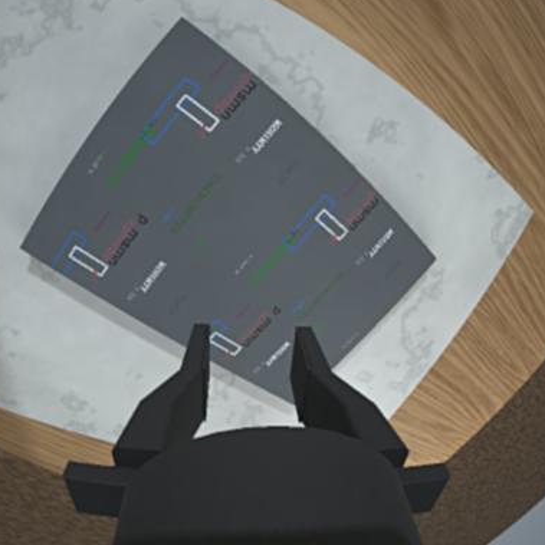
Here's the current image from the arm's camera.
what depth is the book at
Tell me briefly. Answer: Looks like 238 mm.
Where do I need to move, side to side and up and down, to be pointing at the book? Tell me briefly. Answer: Go 11 mm left and 27 mm up.
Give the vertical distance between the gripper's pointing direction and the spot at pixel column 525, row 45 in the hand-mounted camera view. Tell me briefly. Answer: Approximately 172 mm up.
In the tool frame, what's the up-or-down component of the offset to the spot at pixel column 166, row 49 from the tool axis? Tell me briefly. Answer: The spot at pixel column 166, row 49 is 126 mm up.
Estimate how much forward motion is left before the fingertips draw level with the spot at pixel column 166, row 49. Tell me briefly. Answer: 92 mm from the fingertips.
